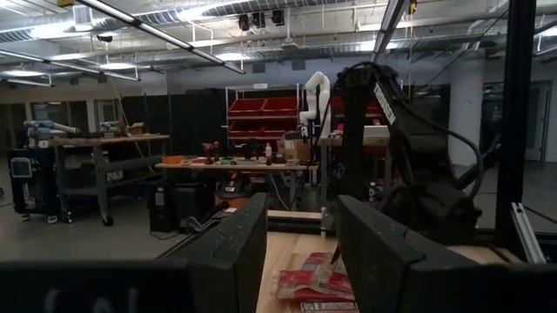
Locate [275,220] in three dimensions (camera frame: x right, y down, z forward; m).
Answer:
(-0.014, 0.177, 0.812)

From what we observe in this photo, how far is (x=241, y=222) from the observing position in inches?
3.10

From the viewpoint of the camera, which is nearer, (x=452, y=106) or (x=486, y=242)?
(x=486, y=242)

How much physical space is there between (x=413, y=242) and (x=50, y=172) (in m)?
4.416

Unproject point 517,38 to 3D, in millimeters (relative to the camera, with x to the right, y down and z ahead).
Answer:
(483, -245, 568)

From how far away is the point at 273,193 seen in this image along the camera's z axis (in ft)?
10.584

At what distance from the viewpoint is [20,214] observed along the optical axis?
11.696 feet

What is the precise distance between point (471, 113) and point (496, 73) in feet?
2.457

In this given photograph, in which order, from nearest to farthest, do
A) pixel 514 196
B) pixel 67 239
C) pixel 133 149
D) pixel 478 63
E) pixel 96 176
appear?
pixel 514 196 < pixel 67 239 < pixel 96 176 < pixel 133 149 < pixel 478 63

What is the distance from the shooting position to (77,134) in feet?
11.511

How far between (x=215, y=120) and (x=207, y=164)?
121.8 centimetres

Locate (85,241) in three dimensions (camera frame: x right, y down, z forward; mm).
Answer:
(-1971, 835, 2823)

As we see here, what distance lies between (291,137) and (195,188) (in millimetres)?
1144

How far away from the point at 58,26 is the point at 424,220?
5.190 meters

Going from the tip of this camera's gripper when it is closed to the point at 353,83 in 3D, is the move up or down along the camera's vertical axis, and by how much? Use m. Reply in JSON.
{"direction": "up", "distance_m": 0.175}

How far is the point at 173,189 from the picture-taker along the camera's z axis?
2981mm

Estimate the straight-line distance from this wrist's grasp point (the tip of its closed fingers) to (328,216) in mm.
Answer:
655

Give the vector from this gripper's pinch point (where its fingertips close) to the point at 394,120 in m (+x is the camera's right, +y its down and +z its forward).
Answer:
(0.175, -0.081, 0.345)

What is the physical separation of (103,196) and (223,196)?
1546 millimetres

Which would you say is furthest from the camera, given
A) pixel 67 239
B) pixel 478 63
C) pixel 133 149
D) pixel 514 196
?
pixel 478 63

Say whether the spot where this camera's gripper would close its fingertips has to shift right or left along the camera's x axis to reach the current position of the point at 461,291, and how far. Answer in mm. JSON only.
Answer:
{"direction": "right", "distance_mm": 18}

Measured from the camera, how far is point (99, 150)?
328.6 centimetres

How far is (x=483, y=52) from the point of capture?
14.734ft

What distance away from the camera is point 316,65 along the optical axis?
493.7cm

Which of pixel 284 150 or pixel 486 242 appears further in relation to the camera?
pixel 284 150

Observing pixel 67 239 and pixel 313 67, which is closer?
pixel 67 239

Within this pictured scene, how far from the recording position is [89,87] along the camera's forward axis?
494.2 cm
